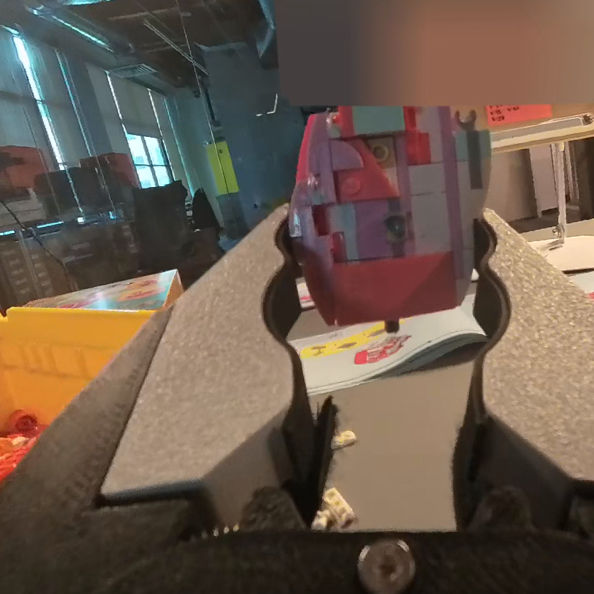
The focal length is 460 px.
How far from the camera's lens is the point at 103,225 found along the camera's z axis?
474.4 centimetres

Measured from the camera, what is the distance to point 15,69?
5163 mm

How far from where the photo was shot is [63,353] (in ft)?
1.27

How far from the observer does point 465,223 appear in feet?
0.38

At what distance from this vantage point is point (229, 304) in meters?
0.10

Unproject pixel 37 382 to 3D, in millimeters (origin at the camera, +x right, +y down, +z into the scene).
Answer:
(-196, 64, 426)

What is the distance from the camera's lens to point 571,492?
0.06m

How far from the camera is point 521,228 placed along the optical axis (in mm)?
3776

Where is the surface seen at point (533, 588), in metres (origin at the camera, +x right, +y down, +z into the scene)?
(0.026, 0.031, 0.047)

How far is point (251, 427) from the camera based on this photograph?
0.243 feet

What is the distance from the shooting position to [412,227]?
116mm

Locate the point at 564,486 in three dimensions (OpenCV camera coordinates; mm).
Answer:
(37, 26, 59)
